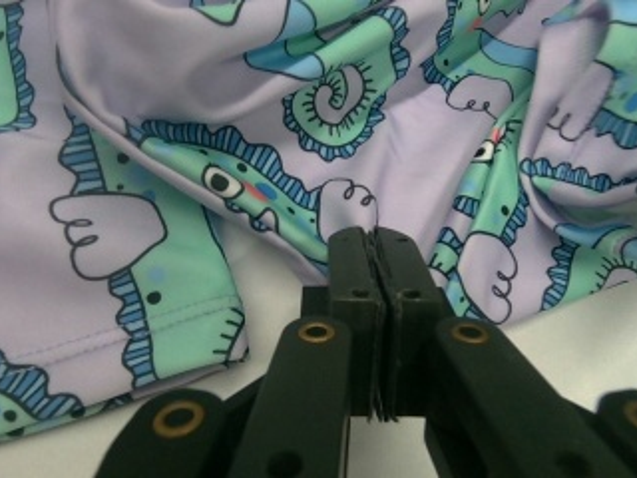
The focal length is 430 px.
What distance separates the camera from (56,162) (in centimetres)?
10.3

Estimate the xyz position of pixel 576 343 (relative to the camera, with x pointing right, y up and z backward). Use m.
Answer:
(0.070, -0.029, -0.117)

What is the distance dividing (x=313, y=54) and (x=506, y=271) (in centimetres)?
7.7

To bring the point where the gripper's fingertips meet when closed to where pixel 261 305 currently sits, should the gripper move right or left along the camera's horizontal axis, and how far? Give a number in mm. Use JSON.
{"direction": "left", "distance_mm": 25}

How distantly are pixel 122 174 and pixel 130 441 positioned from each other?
7.2cm

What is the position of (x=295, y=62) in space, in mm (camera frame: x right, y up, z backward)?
(-6, 42, -104)

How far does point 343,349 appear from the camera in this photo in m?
0.064

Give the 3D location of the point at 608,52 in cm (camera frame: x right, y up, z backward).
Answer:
(7.6, 4.9, -11.2)

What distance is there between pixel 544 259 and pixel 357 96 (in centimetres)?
7.0

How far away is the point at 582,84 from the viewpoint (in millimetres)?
118

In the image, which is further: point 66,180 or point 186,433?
point 66,180

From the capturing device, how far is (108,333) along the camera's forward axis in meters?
0.094

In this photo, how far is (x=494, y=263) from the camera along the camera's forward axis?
0.117m

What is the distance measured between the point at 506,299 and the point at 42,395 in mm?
111

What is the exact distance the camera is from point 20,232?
0.100 metres

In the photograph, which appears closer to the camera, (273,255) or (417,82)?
(273,255)

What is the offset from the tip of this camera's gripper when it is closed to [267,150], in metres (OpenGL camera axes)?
(-0.024, 0.031, -0.001)

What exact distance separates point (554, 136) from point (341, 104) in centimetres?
6.2

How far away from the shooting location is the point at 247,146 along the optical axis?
0.367 ft

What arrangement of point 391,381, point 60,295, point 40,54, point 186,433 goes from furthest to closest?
point 40,54, point 60,295, point 391,381, point 186,433

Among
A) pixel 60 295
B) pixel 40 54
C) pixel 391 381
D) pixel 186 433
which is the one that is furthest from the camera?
pixel 40 54

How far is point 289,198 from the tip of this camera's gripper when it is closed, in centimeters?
2.6

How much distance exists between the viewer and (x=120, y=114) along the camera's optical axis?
0.096m

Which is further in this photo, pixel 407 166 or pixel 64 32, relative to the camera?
pixel 407 166

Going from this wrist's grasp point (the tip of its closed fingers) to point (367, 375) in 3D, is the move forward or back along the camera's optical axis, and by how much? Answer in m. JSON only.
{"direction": "back", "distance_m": 0.039}

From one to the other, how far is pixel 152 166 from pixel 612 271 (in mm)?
126

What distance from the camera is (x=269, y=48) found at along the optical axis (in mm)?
100
